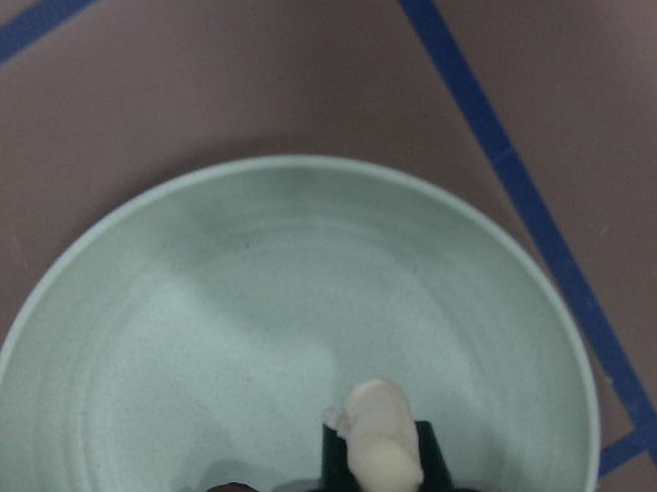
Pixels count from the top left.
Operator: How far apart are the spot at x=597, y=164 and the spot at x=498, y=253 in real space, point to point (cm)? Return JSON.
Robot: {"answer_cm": 5}
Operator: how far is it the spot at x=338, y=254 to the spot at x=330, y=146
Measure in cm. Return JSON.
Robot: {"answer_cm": 4}
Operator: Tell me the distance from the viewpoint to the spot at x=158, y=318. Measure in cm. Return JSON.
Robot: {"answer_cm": 20}
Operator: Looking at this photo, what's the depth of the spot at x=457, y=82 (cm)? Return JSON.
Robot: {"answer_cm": 19}
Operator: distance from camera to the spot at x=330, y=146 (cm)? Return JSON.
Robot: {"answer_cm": 20}
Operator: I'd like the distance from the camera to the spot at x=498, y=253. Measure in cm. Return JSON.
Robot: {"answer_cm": 18}
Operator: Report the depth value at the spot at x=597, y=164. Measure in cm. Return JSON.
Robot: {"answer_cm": 20}
